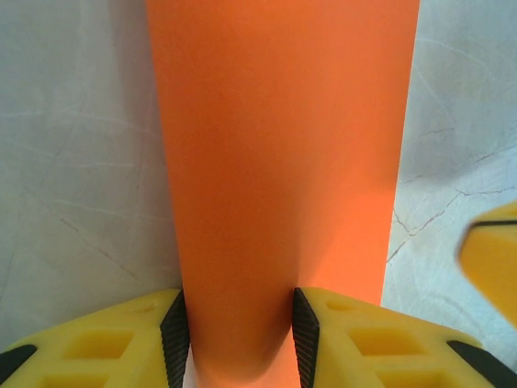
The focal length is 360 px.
- Tell the distance of the fingers tips to the orange sheet @ (283, 45). (Unit: cm) Roughly is fine.
- 6 cm
